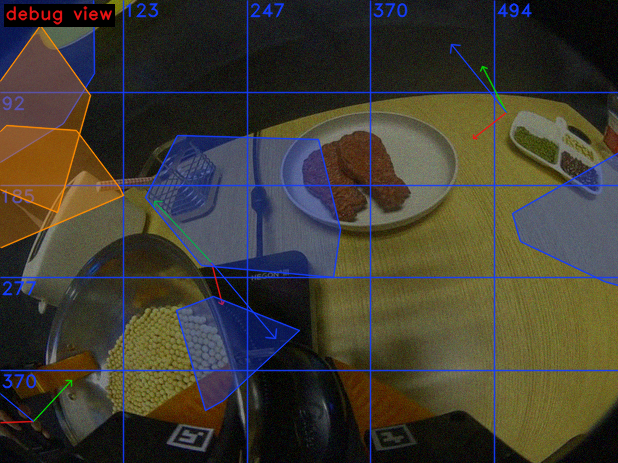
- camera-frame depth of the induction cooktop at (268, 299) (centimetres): 18
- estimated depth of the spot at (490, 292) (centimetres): 18
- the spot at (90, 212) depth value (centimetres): 26
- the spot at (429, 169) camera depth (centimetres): 27
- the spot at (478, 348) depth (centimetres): 16
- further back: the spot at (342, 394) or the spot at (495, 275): spot at (495, 275)
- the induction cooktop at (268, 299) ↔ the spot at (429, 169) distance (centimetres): 24
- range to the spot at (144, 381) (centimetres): 15
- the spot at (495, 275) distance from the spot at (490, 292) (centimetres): 2
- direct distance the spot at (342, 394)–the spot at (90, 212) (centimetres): 39
